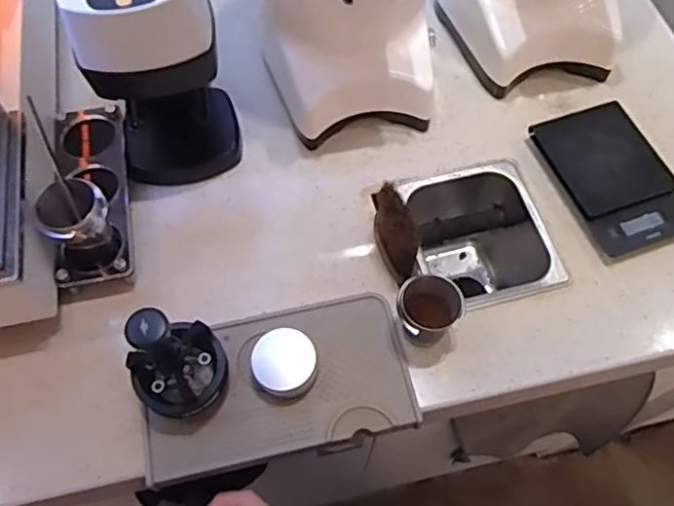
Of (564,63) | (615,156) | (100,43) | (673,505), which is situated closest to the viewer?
(100,43)

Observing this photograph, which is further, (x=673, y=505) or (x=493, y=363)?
(x=673, y=505)

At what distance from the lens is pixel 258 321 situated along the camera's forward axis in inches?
24.23

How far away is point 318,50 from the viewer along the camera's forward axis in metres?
0.667

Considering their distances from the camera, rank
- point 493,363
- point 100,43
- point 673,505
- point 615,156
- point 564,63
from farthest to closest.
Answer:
point 673,505 → point 564,63 → point 615,156 → point 493,363 → point 100,43

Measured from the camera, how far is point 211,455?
55.9 centimetres

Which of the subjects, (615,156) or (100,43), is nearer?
(100,43)

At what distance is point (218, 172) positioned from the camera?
698 millimetres

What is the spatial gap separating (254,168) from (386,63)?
0.197 meters

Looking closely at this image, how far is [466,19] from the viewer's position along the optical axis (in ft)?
2.536

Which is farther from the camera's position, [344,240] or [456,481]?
[456,481]

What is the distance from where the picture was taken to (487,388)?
1.943ft

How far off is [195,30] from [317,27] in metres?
0.159

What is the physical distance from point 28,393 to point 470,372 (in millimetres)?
441

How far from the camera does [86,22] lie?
1.646 ft

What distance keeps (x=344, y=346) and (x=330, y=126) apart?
0.274 meters

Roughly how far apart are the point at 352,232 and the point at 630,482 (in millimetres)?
955

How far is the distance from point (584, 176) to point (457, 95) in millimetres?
196

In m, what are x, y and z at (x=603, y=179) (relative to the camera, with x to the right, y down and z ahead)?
(0.298, -0.082, 0.661)

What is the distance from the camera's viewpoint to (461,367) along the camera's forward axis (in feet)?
1.966

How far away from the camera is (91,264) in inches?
24.92

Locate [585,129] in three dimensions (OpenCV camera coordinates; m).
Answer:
(0.286, -0.142, 0.680)

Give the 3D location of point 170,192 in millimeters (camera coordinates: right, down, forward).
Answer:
(-194, -71, 689)
